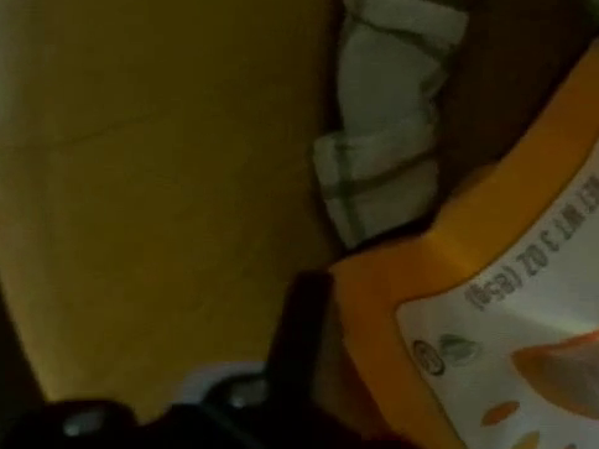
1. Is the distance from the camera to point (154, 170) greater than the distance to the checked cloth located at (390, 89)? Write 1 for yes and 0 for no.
0
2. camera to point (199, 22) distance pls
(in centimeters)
21.5
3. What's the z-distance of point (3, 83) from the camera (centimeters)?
17.9
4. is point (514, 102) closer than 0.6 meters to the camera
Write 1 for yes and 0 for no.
1
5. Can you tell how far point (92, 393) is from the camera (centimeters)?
20.2
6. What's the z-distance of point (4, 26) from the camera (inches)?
6.9
